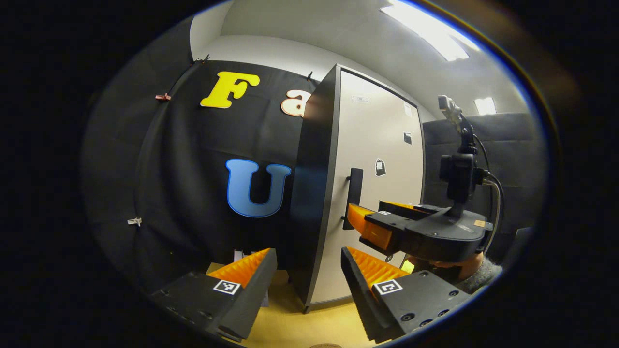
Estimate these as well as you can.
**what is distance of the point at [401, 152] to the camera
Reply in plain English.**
The point at [401, 152] appears at a camera distance of 40.3 cm.

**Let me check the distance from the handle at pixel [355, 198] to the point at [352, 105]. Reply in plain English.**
Taking depth into account, the handle at pixel [355, 198] and the point at [352, 105] are 27.1 cm apart.

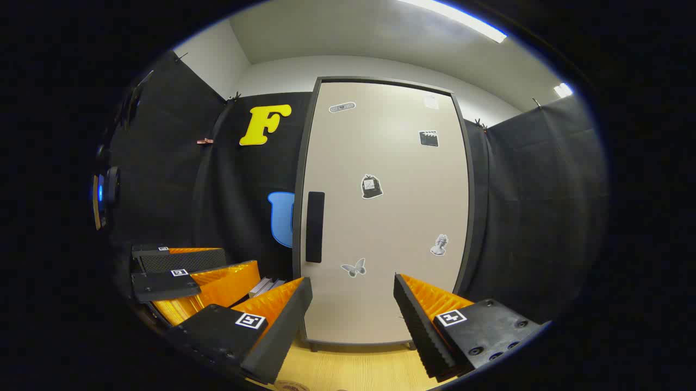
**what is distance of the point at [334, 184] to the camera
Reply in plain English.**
The point at [334, 184] appears at a camera distance of 33.4 cm.

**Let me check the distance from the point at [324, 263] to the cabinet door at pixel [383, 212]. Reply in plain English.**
Taking depth into account, the point at [324, 263] and the cabinet door at pixel [383, 212] are 16.2 cm apart.

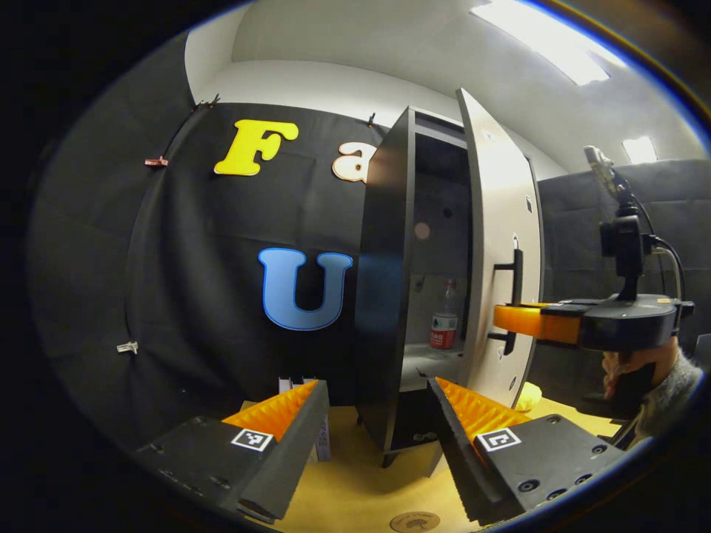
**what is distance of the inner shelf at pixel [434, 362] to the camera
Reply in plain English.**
The inner shelf at pixel [434, 362] appears at a camera distance of 52.1 cm.

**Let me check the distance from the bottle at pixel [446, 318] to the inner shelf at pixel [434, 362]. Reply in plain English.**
Taking depth into account, the bottle at pixel [446, 318] and the inner shelf at pixel [434, 362] are 13.0 cm apart.

